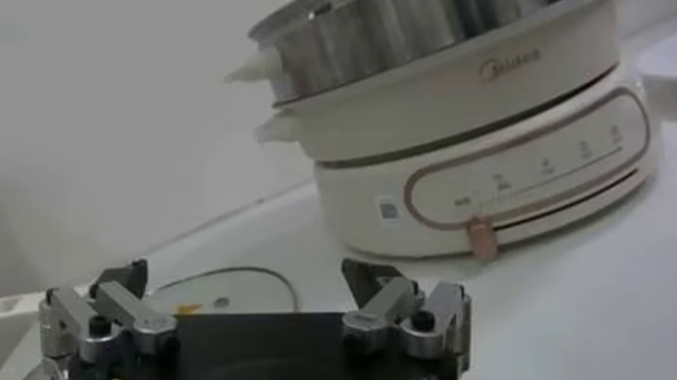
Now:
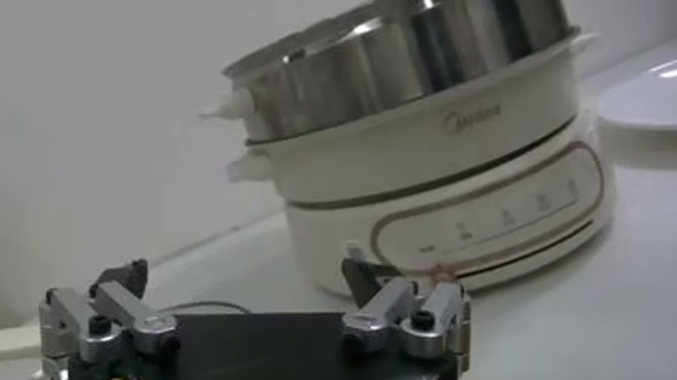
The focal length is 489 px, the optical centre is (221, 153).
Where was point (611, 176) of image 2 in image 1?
[656, 127]
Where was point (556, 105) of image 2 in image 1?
[599, 49]
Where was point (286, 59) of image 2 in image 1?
[312, 15]
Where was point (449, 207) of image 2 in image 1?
[485, 158]
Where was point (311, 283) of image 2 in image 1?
[341, 244]
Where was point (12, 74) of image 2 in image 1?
[36, 50]
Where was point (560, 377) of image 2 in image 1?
[605, 323]
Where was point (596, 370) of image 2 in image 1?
[643, 314]
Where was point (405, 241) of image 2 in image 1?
[439, 195]
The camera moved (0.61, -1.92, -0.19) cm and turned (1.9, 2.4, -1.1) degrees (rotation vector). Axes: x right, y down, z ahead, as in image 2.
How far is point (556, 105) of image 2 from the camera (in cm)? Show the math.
In image 1: (599, 49)
Lens distortion: small
Without the rotation = (599, 49) rotated by (-1.9, -2.4, 1.1) degrees = (567, 76)
Parallax in y = 76 - 105 = -29 px
Pixels from centre = 76 - 153 = -77 px
Depth = (focal length * move down - pixels from centre * move ahead) / parallax = (489 * (-1.92) - (-77) * (-0.19)) / (-29) = (-938.88 - 14.63) / (-29) = -953.51 / (-29) = 32.9 cm
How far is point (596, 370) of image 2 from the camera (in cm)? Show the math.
In image 1: (643, 314)
Lens distortion: small
Without the rotation = (643, 314) rotated by (-1.9, -2.4, 1.1) degrees = (610, 334)
Parallax in y = 334 - 370 = -36 px
Pixels from centre = 334 - 153 = 181 px
Depth = (focal length * move down - pixels from centre * move ahead) / parallax = (489 * (-1.92) - 181 * (-0.19)) / (-36) = (-938.88 - (-34.39)) / (-36) = -904.49 / (-36) = 25.1 cm
